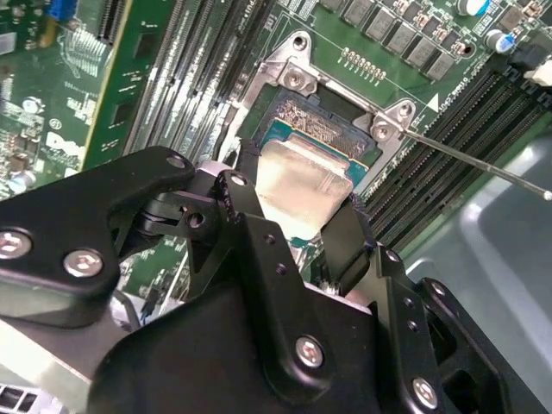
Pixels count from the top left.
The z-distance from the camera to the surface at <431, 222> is 0.19m.
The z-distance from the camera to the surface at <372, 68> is 0.14m.
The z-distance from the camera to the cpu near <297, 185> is 0.14m.
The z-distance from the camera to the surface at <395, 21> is 0.13m.
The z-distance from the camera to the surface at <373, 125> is 0.15m.
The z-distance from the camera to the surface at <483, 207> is 0.18m.
